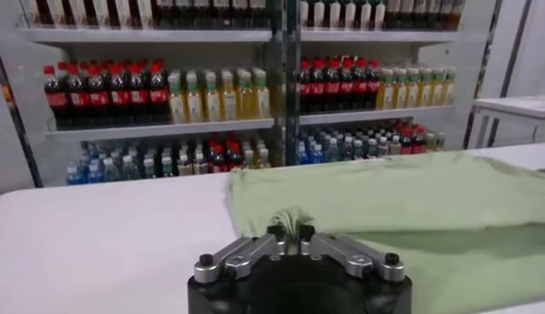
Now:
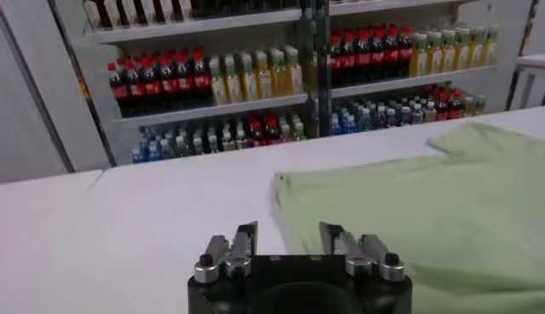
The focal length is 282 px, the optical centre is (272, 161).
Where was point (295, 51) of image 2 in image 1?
[263, 73]
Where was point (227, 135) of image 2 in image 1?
[184, 157]
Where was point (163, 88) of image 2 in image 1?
[112, 99]
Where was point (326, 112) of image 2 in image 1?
[293, 140]
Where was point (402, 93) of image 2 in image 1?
[368, 125]
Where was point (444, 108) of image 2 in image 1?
[408, 143]
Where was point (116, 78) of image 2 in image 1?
[53, 84]
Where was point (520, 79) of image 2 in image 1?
[476, 120]
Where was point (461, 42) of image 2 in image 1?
[424, 80]
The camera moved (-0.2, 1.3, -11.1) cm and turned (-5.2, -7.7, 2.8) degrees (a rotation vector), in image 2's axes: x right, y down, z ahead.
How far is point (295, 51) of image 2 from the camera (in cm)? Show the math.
In image 1: (263, 73)
Lens distortion: small
Corrected for the turn = (263, 73) rotated by (5.2, 7.7, -2.8) degrees = (296, 43)
Shift in y = 43 - 51 = -8 px, too small to triangulate
Depth ~ 127.2 cm
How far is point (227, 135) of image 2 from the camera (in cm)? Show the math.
In image 1: (184, 157)
Lens distortion: small
Corrected for the turn = (184, 157) rotated by (5.2, 7.7, -2.8) degrees = (223, 135)
Shift in x = 223 - 227 = -4 px, too small to triangulate
Depth ~ 138.0 cm
